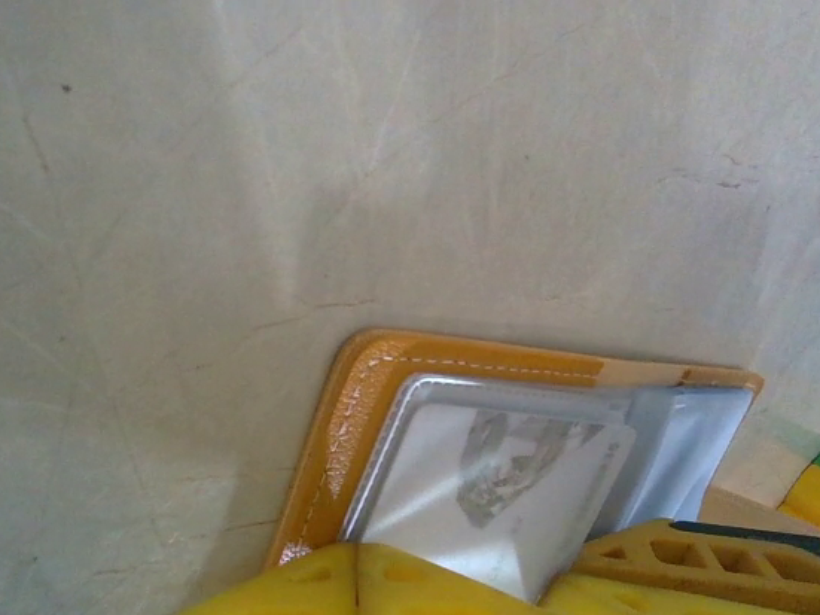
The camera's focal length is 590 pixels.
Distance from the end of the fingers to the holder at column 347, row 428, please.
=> approx 1.1 inches
